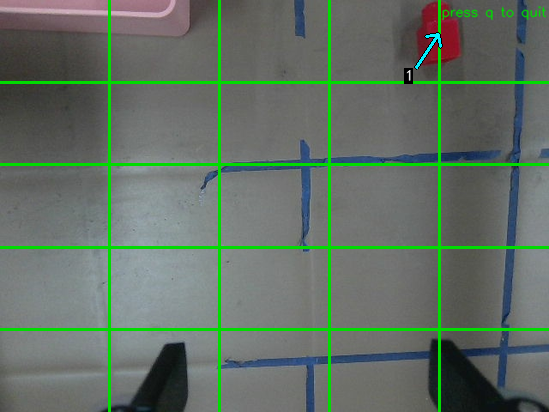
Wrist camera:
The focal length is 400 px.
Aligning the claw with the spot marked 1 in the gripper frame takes 14.9 cm right and 20.1 cm up.
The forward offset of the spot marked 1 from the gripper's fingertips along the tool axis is 26.1 cm.
